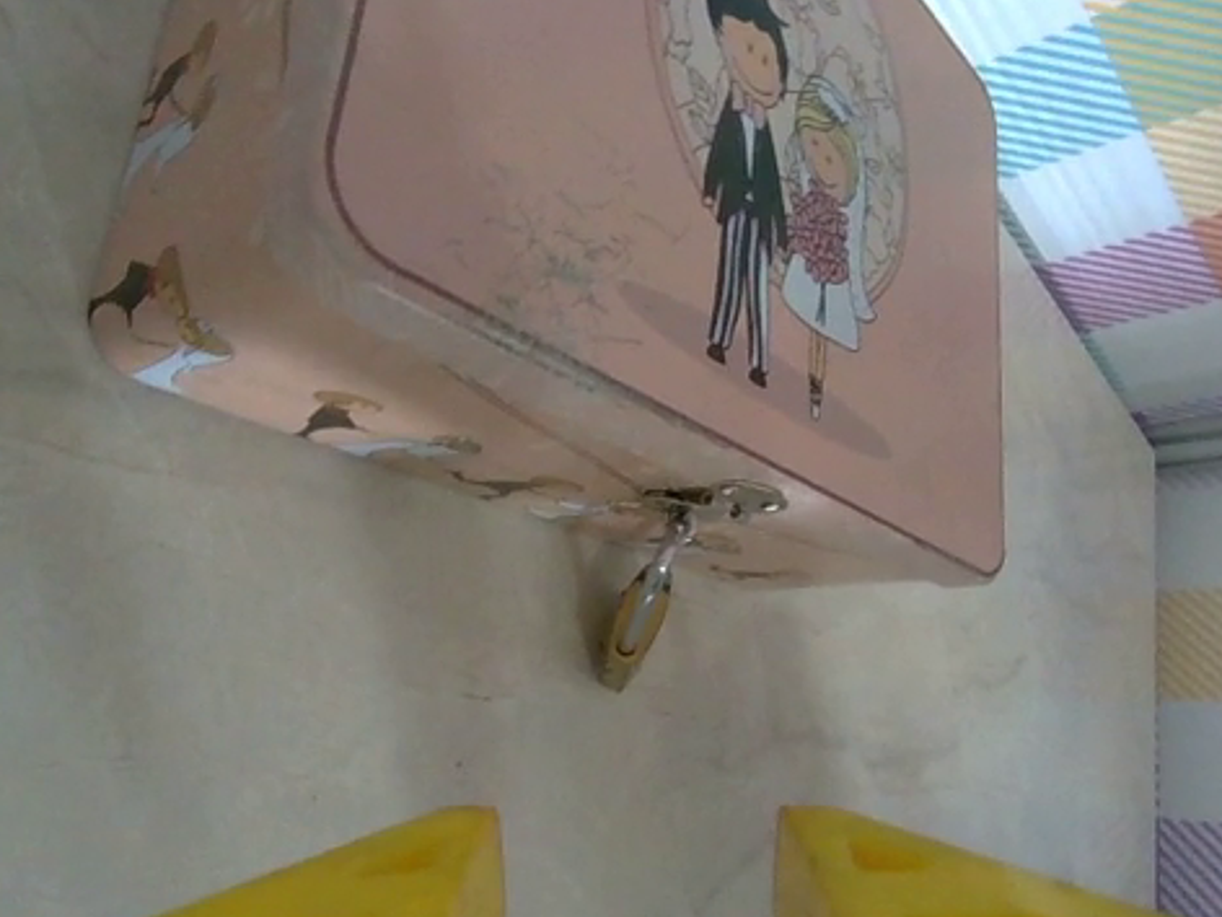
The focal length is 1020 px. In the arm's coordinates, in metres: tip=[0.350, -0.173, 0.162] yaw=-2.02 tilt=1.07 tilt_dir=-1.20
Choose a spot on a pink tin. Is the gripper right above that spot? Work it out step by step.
Pink tin: pixel (594, 164)
Going straight down, the gripper lands at: (17, 800)
Offset right in the picture ≈ 0.051 m
Offset up in the picture ≈ 0.113 m
Picture right, in the arm's axes = (cos(yaw), sin(yaw)) = (cos(-2.02), sin(-2.02)) = (-0.434, -0.901)
Picture up, in the arm's axes = (-sin(yaw), cos(yaw)) = (0.901, -0.434)
Move = offset right · picture right + offset up · picture up = 0.051 · (-0.434, -0.901) + 0.113 · (0.901, -0.434) = (0.080, -0.095) m
Goal = tip + move = (0.350, -0.173) + (0.080, -0.095) = (0.430, -0.268) m
Distance to move = √(0.080² + (-0.095)²) = 0.124 m
Lined up (within 0.02 m)? 0.124 ≥ 0.02, so no
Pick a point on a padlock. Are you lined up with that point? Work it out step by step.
Padlock: pixel (643, 610)
Going straight down, the gripper lands at: (17, 800)
Offset right in the picture ≈ 0.139 m
Offset up in the picture ≈ 0.043 m
Picture right, in the arm's axes = (cos(yaw), sin(yaw)) = (cos(-2.02), sin(-2.02)) = (-0.434, -0.901)
Picture up, in the arm's axes = (-sin(yaw), cos(yaw)) = (0.901, -0.434)
Move = offset right · picture right + offset up · picture up = 0.139 · (-0.434, -0.901) + 0.043 · (0.901, -0.434) = (-0.022, -0.144) m
Goal = tip + move = (0.350, -0.173) + (-0.022, -0.144) = (0.328, -0.317) m
Distance to move = √((-0.022)² + (-0.144)²) = 0.146 m
Lined up (within 0.02 m)? 0.146 ≥ 0.02, so no
